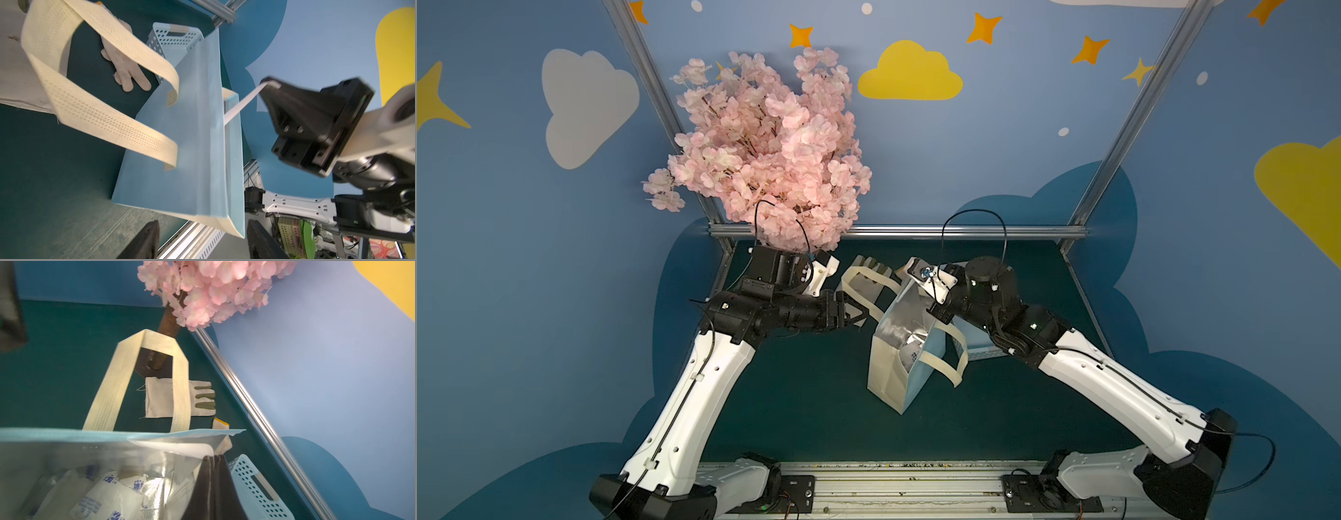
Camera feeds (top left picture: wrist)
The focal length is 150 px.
**Identify the one closer to the camera: the light blue perforated basket at x=175, y=38 or the cream handle at x=101, y=117. Reply in plain English.**
That's the cream handle.

**Identify the one closer to the camera: the surface at x=302, y=32 or the surface at x=337, y=118. Reply in plain English.**
That's the surface at x=337, y=118.

**Identify the one closer to the camera: the surface at x=375, y=39 or the surface at x=219, y=77. Reply in plain English.**
That's the surface at x=219, y=77.

